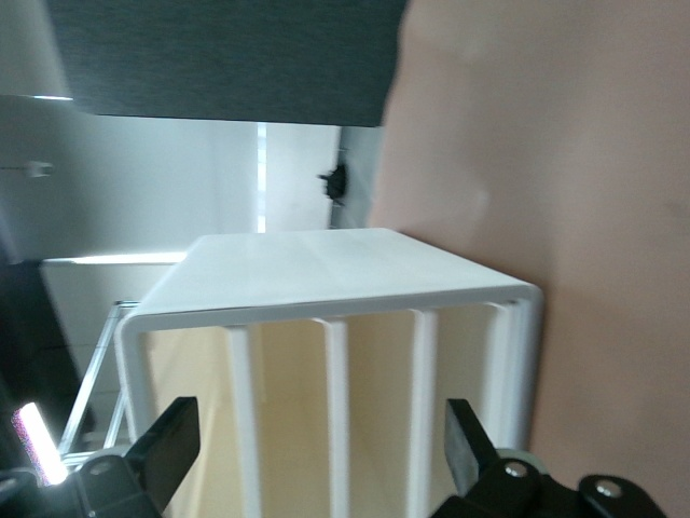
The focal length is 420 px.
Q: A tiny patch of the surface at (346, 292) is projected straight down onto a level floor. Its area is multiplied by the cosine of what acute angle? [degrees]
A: 88
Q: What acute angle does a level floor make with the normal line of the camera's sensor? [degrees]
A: 12
